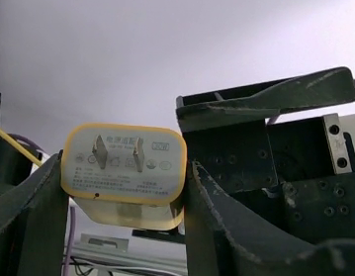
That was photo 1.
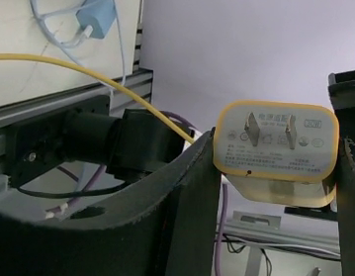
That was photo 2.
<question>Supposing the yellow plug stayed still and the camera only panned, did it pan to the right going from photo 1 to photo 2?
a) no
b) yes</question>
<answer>a)</answer>
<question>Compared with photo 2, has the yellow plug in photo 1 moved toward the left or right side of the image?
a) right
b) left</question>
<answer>b)</answer>
